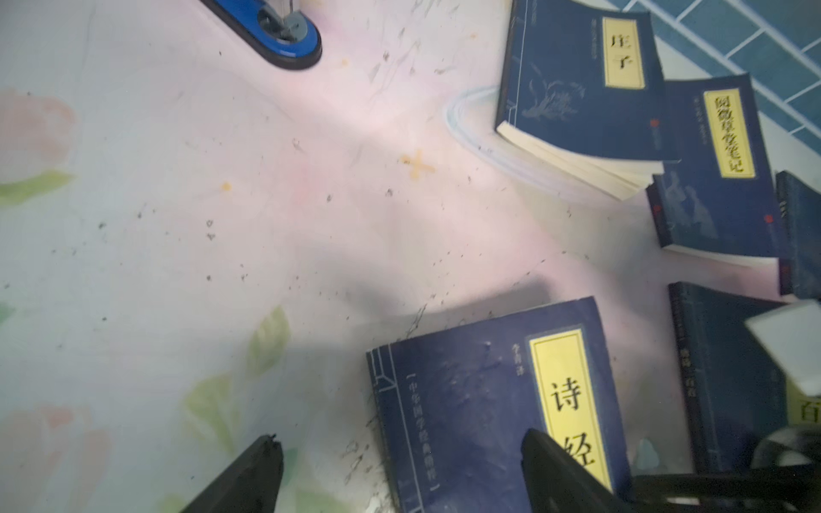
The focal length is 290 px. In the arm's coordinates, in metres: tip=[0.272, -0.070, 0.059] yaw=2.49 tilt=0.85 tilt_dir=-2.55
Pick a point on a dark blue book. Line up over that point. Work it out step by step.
Dark blue book: at (485, 380)
Spot straight below the gripper: (368, 419)
Offset right in the image: about 0.053 m
Offset up in the image: about 0.016 m
Image right, in the arm's axes = (cos(yaw), sin(yaw)) = (cos(2.49), sin(2.49)) = (-0.795, 0.606)
Image up, in the arm's axes = (-sin(yaw), cos(yaw)) = (-0.606, -0.795)
Move = offset right * image right + offset up * image up = 0.053 * (-0.795, 0.606) + 0.016 * (-0.606, -0.795) = (-0.052, 0.019) m
New position = tip + move = (0.272, -0.070) + (-0.052, 0.019) = (0.220, -0.051) m
Length of the move = sqrt((-0.052)^2 + 0.019^2) = 0.055 m
Lined up before moving (within 0.02 m)? 0.055 >= 0.02, so no
